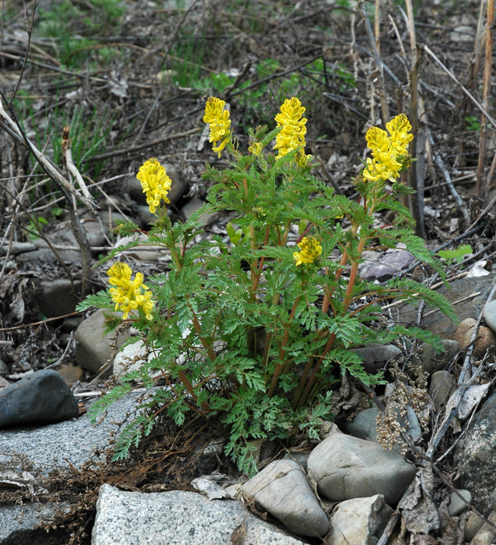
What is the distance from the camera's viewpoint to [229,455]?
242 centimetres

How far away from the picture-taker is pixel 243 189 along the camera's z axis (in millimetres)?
2270

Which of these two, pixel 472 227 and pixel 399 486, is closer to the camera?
pixel 399 486

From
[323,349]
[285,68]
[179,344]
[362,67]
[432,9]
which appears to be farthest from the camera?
[432,9]

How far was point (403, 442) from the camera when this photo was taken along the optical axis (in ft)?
6.73

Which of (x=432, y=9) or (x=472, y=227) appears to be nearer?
(x=472, y=227)

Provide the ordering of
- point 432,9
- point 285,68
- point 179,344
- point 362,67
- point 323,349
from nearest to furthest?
point 179,344 → point 323,349 → point 362,67 → point 285,68 → point 432,9

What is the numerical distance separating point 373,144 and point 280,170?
1.38 feet

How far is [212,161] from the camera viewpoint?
16.2 ft

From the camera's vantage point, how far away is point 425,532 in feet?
6.24

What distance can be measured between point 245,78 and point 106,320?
168 inches

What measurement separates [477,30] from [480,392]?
3.20 meters

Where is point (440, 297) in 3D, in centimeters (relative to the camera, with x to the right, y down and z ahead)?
(78, 10, 212)

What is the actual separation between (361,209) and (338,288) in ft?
1.41

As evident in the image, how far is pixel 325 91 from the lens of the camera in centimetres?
528

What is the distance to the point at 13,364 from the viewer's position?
3.57 m

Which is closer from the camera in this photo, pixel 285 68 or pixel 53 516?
pixel 53 516

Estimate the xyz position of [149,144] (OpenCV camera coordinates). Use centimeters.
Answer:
(-88, -114, 472)

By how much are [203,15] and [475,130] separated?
4.04 m

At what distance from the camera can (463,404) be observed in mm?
2338

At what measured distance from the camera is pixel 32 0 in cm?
770

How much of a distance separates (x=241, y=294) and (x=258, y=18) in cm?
571

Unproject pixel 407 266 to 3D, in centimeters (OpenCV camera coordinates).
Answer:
(108, -4, 359)
